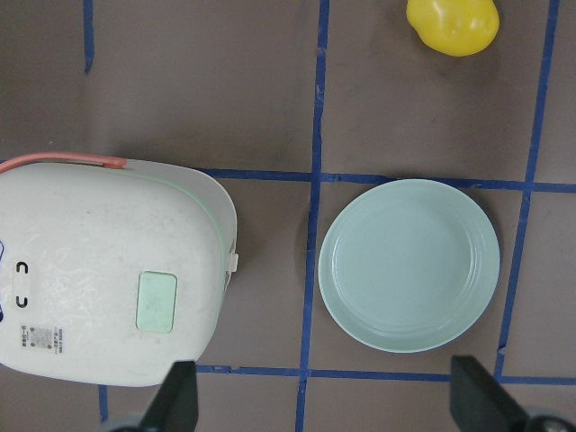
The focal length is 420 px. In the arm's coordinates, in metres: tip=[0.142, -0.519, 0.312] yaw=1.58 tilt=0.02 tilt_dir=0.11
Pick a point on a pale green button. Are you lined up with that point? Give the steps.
Pale green button: at (157, 287)
Spot straight below the gripper: (300, 228)
Error right in the image: about -0.106 m
Error up in the image: about -0.009 m
Image right, in the arm's axes = (cos(yaw), sin(yaw)) = (cos(1.58), sin(1.58)) = (-0.009, 1.000)
Image up, in the arm's axes = (-sin(yaw), cos(yaw)) = (-1.000, -0.009)
Move = error right * image right + error up * image up = -0.106 * (-0.009, 1.000) + (-0.009) * (-1.000, -0.009) = (0.010, -0.106) m
Target = tip + move = (0.142, -0.519) + (0.010, -0.106) = (0.152, -0.625) m
Distance to move = sqrt(0.010^2 + (-0.106)^2) = 0.106 m
Lined up (within 0.02 m)? 0.106 >= 0.02, so no
